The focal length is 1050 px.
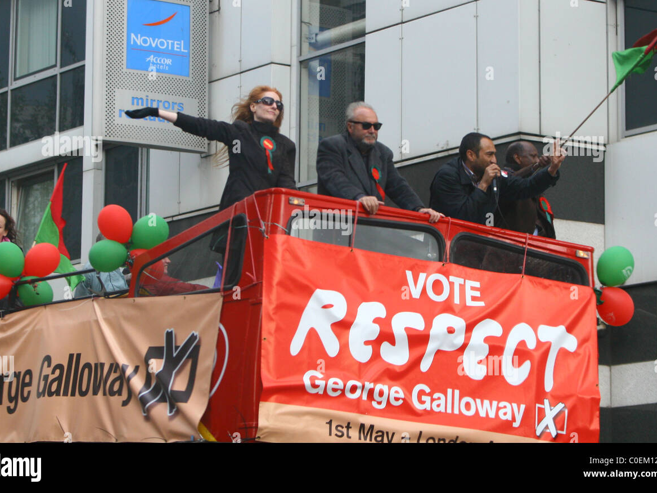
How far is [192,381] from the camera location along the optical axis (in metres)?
7.10

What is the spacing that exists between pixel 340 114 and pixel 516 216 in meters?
5.79

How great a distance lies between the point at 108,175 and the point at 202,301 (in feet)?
35.6

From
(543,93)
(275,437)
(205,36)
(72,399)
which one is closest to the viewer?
(275,437)

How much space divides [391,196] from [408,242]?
1.52 metres

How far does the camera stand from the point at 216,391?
6.95 metres

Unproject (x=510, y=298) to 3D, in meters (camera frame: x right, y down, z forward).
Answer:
(1.34, 0.38, 7.73)

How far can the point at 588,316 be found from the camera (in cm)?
824

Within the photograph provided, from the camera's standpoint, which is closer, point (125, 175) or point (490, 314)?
point (490, 314)

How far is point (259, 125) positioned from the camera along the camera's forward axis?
876 cm

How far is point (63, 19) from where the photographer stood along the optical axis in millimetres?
18845

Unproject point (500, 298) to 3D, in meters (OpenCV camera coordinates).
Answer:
(1.26, 0.38, 7.66)

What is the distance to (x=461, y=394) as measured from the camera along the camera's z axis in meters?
7.28

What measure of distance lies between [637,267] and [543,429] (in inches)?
180

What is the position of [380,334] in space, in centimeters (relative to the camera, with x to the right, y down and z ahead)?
(35, 59, 701)

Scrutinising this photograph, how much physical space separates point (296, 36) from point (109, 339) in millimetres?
8327

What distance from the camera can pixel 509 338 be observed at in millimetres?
7610

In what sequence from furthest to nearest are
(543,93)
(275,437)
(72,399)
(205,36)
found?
(205,36) > (543,93) > (72,399) > (275,437)

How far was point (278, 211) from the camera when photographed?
677 cm

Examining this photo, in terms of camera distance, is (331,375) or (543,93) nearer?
(331,375)

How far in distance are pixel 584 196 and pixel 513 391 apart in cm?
494
